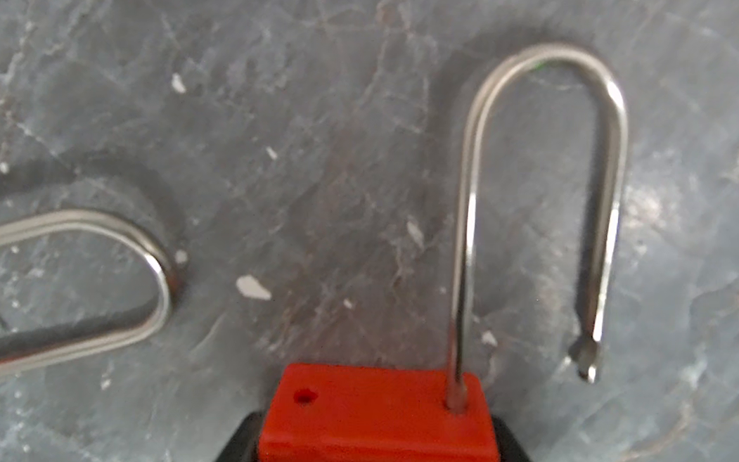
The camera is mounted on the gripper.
Prompt: Could you estimate how much farther point (91, 365) is from the camera than the red padlock at (377, 446)? Round it.
Response: 2 cm

Prompt: I'm checking: point (382, 175) further than 3.4 cm from the camera?
1) No 2) Yes
Response: 2)

Prompt: i need the depth for point (196, 259)
1) 17 cm 2) 5 cm 3) 3 cm 4) 9 cm
Response: 4)

Prompt: depth from camera for point (689, 267)
1) 4 cm 2) 9 cm 3) 18 cm
Response: 2)

